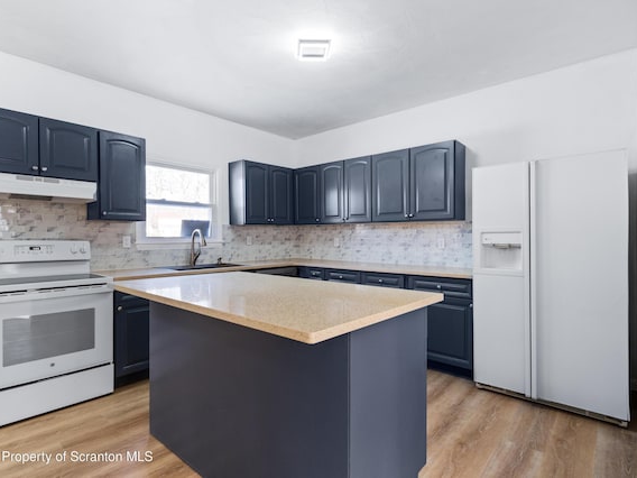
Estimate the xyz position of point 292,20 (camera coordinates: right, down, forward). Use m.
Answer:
(-0.17, -1.42, 2.40)

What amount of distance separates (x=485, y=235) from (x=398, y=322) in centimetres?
174

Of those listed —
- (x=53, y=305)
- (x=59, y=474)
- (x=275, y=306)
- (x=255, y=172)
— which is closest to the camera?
(x=275, y=306)

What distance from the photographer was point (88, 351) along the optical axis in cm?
273

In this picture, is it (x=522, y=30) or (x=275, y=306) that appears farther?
(x=522, y=30)

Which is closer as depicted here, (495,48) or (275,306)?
(275,306)

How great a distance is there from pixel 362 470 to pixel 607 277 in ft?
6.96

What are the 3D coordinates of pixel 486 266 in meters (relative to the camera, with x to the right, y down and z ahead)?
(1.36, 0.22, 2.99)

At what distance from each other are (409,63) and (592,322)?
234cm

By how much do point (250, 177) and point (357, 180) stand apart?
4.14ft

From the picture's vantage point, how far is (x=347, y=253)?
4768 mm

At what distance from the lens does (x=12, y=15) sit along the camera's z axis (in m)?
2.35

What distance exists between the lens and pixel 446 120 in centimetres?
387

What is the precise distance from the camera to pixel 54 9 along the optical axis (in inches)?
89.6

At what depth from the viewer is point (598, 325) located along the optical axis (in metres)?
2.46

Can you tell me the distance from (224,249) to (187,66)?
2098 millimetres

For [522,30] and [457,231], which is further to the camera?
[457,231]

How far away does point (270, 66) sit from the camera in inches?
120

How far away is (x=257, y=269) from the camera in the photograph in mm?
4012

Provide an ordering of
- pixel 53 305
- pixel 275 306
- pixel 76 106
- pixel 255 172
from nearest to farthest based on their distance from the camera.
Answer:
pixel 275 306 < pixel 53 305 < pixel 76 106 < pixel 255 172

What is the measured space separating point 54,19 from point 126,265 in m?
2.05

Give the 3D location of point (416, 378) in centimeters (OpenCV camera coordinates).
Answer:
(45, 64, 170)

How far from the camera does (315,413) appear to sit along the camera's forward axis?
54.4 inches
